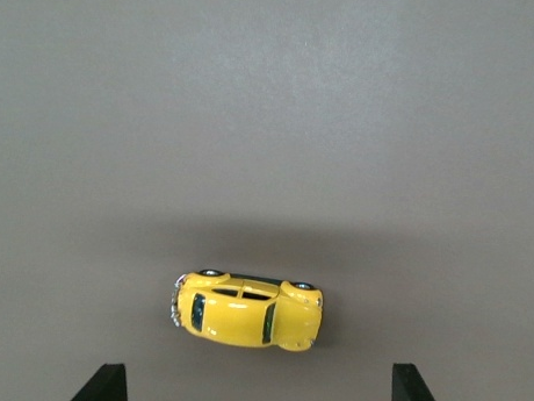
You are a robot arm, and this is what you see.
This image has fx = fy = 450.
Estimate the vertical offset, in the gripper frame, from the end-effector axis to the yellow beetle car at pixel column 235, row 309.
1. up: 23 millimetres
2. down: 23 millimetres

2.

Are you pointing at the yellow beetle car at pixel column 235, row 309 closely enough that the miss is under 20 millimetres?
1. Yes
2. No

2.

